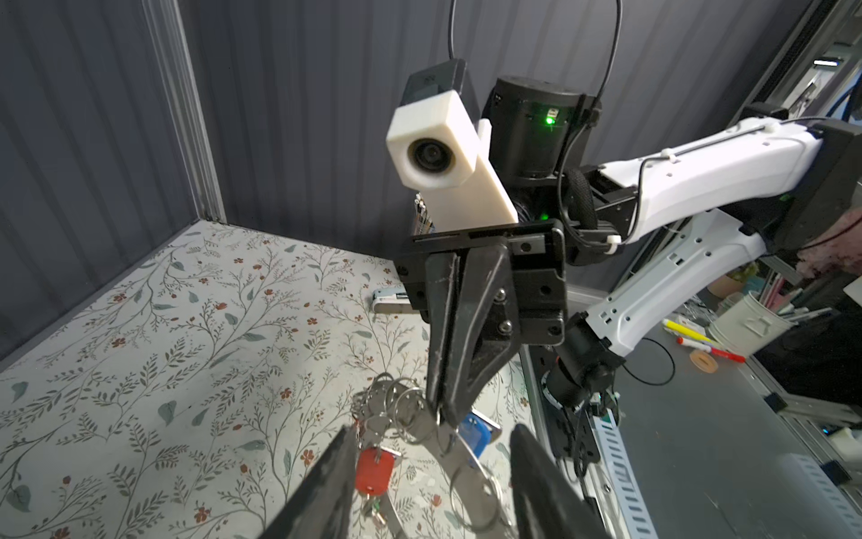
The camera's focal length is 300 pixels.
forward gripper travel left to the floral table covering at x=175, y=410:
21 cm
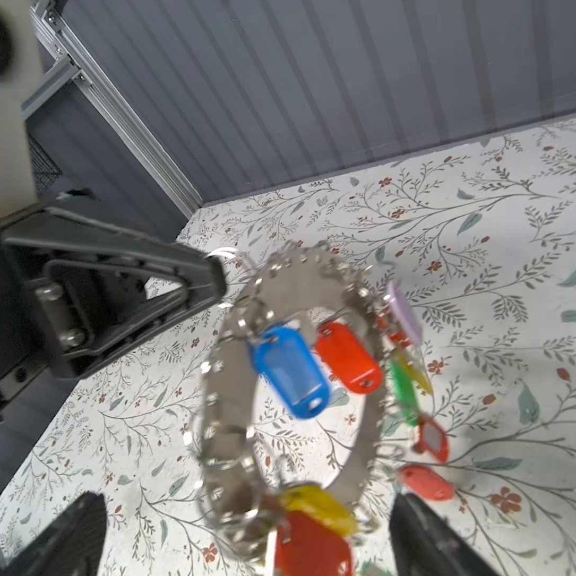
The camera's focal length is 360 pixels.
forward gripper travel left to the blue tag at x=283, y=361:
6 cm
